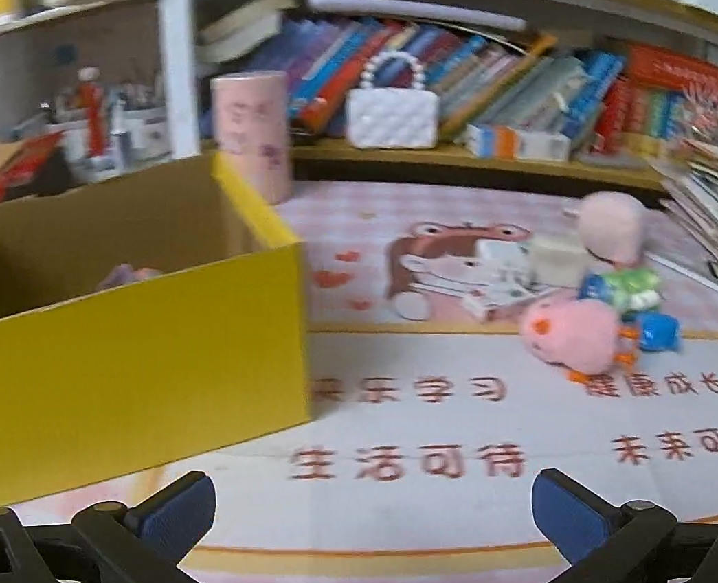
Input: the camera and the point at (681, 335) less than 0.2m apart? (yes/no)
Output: No
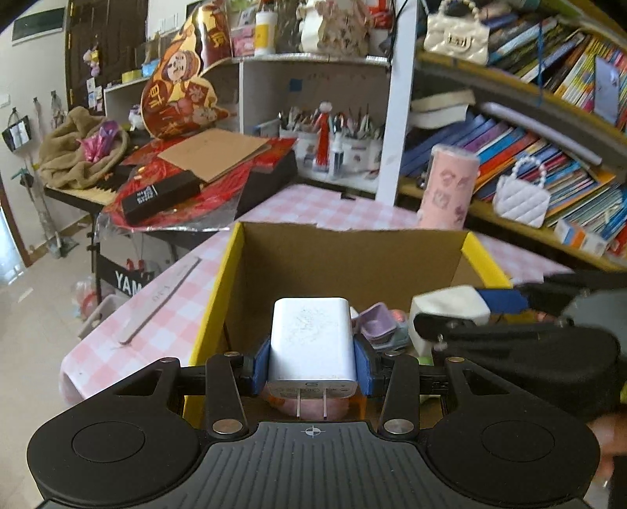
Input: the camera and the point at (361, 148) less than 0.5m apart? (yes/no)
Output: No
